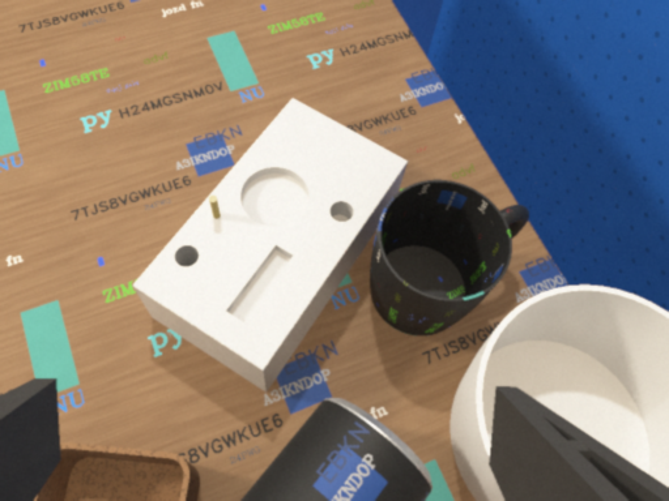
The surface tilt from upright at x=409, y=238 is 7°.
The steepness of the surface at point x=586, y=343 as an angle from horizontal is 83°.
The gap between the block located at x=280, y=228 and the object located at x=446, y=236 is 0.009 m.
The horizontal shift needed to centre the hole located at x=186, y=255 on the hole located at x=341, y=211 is 0.096 m.
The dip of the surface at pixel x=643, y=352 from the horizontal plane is 85°.
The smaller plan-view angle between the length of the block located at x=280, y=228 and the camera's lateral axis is 58°.
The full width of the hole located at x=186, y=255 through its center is 0.014 m.
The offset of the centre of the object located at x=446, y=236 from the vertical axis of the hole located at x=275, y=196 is 0.104 m.
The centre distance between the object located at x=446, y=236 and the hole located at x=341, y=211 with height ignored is 0.063 m.
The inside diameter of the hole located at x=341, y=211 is 0.015 m.
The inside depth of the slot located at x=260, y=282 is 0.007 m.
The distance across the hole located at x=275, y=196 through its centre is 0.042 m.
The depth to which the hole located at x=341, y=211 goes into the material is 0.018 m.
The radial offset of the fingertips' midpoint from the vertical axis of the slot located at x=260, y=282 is 0.111 m.
